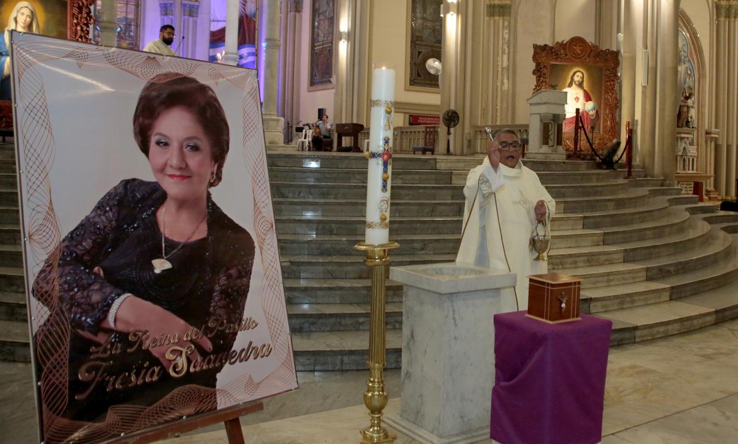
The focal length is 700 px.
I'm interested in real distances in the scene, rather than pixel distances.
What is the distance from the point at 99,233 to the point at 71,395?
0.54 meters

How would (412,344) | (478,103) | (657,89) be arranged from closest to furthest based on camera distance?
(412,344), (657,89), (478,103)

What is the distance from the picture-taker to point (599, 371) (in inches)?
116

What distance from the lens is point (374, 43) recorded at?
18.6 metres

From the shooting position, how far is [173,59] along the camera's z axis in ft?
8.68

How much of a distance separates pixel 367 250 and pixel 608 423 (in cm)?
192

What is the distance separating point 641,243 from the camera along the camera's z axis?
27.6 feet

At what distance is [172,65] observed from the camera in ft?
8.65

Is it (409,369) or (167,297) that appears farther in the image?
(409,369)

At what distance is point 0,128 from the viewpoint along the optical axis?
956 centimetres

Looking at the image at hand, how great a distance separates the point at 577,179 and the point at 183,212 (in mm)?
8240

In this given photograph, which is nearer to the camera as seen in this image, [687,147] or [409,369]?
[409,369]

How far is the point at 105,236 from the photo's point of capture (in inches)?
93.9

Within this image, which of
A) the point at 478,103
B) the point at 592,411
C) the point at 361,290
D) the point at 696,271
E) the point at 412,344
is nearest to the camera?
the point at 592,411

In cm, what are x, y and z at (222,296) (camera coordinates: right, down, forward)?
(-57, 29, 270)

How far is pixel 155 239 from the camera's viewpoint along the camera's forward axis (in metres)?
2.51

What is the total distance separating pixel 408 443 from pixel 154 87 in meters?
2.05

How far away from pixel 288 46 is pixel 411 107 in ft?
18.9

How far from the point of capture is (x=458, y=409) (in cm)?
337

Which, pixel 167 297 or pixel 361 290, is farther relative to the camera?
pixel 361 290

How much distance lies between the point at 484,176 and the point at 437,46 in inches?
640

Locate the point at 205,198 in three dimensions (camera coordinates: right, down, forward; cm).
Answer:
(-64, -9, 271)

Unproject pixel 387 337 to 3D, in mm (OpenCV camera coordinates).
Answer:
(146, 910, 5480)
